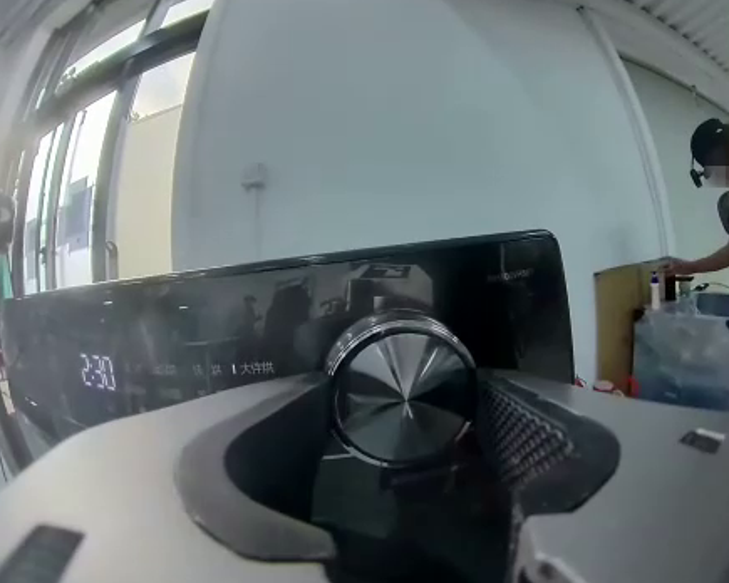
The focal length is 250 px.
What depth would a depth sensor at the camera report for the point at (295,297)? Roughly is fine.
5 inches
Check: the point at (560,299) nearer than 2.8 inches to camera? Write 1 for yes and 0 for no.
0
Where in the image do you see a black panel, and how far from the camera (in inches)? Answer "NOT_FOUND" if you can't see it.
(248,329), 5 inches
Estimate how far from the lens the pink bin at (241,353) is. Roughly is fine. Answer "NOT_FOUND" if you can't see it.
NOT_FOUND
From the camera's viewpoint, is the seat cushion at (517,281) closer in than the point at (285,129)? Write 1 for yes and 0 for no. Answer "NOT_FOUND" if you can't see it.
NOT_FOUND
I want to know how far the brushed dial is from the camera. Roughly is fine. Answer "NOT_FOUND" if you can't see it.
4 inches
